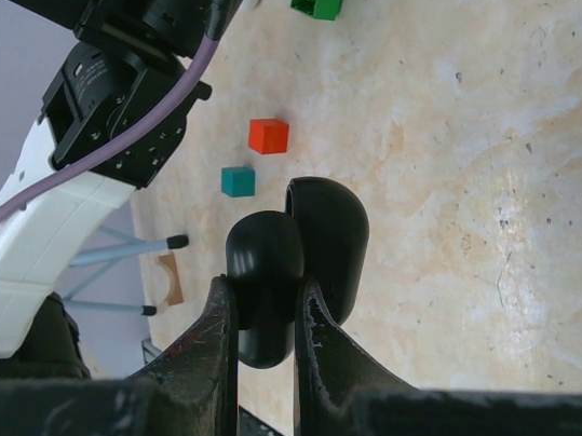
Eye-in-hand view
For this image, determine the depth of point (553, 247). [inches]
8.9 inches.
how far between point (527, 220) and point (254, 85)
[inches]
11.2 inches.
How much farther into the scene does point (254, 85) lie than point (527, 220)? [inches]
8.0 inches.
